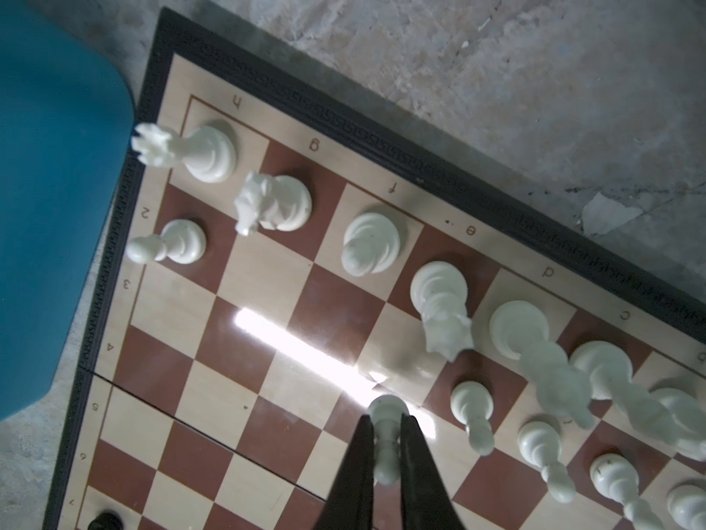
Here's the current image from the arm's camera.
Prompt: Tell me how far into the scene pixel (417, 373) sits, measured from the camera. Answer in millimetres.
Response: 117

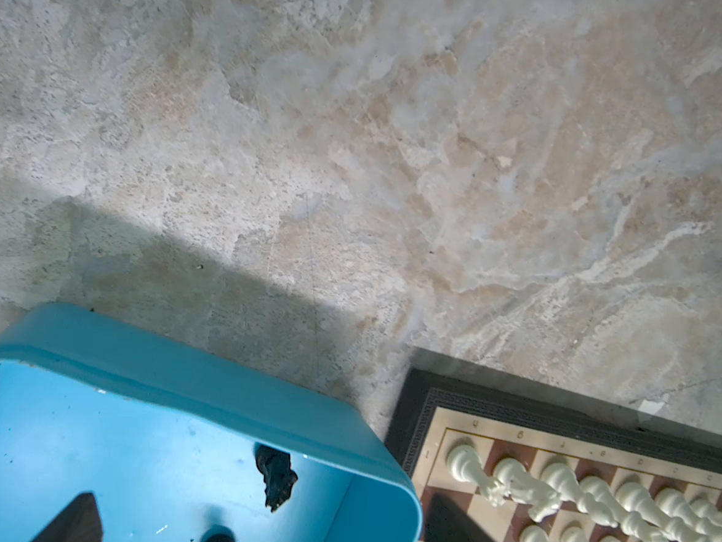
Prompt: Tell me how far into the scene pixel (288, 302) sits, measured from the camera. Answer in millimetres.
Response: 203

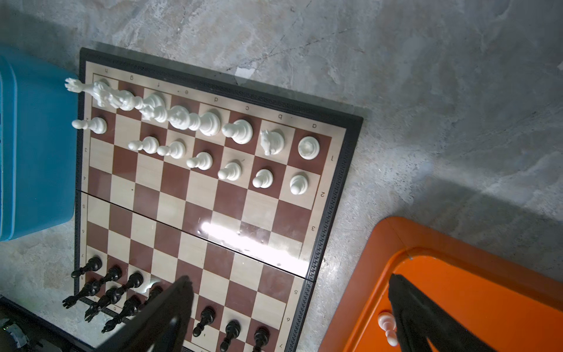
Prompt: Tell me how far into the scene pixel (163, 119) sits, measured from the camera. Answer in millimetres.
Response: 191

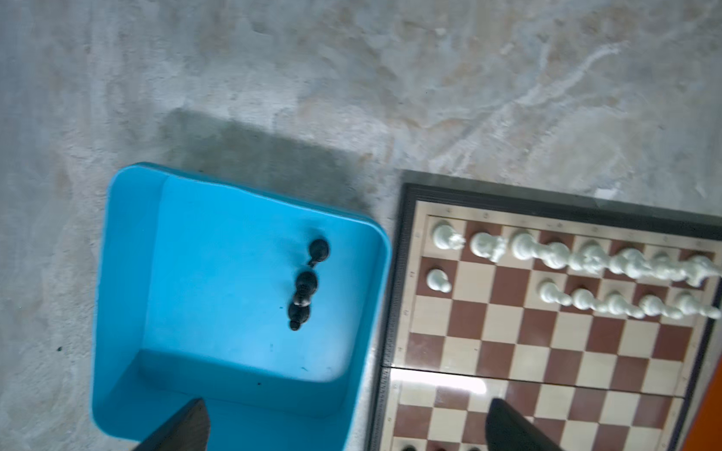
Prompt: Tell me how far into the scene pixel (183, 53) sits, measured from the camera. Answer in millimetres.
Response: 224

